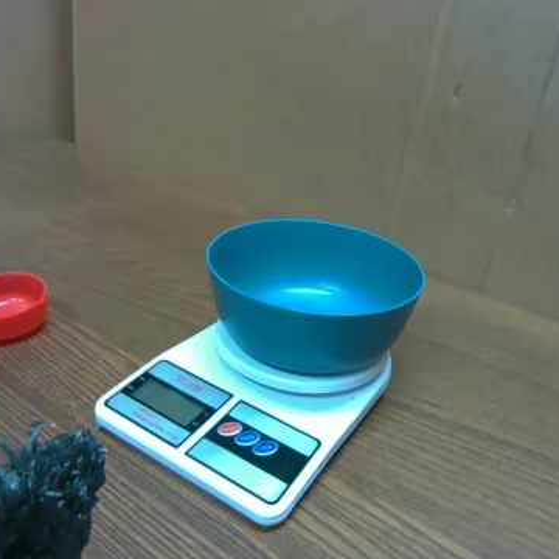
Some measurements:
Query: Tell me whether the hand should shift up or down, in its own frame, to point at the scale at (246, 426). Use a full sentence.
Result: In the gripper frame, pointing straight at the scale at (246, 426) requires the gripper to move down.
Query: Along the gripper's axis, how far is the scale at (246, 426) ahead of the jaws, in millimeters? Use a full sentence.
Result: The along-axis distance from the fingertips to the scale works out to 189 mm.
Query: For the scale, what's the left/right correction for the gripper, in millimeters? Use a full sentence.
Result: The side offset from the fingertips to the scale works out to 70 mm left.
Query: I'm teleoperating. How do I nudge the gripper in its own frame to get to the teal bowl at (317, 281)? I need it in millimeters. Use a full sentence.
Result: Measured from the fingertips in gripper coordinates, the teal bowl at (317, 281) lies 33 mm left, 127 mm down and 353 mm forward.
